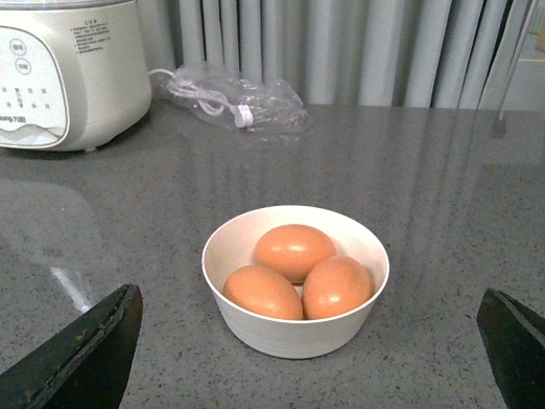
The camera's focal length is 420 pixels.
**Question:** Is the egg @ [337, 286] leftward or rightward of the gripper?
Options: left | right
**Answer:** right

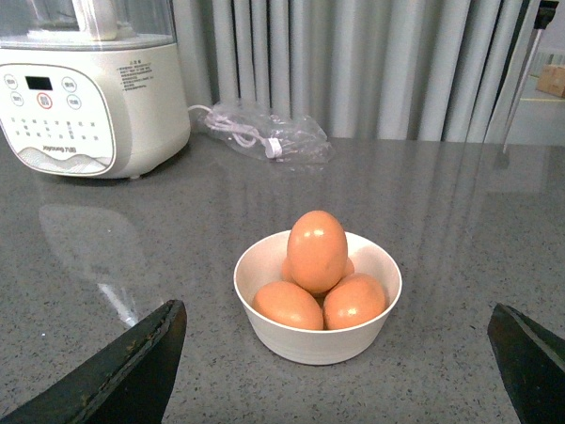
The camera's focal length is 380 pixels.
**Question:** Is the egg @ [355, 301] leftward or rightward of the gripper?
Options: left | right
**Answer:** right

